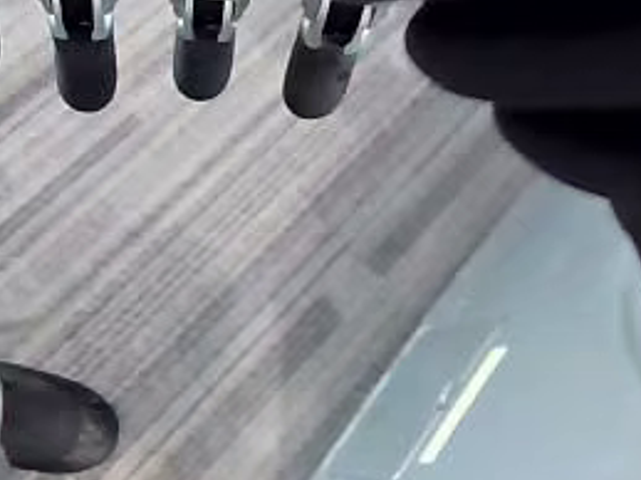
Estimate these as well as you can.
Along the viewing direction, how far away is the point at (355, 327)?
approx. 0.633 m
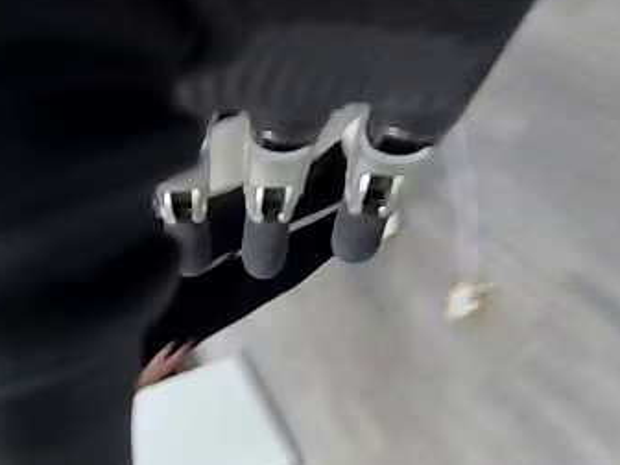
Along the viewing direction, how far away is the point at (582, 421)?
approx. 1.046 m
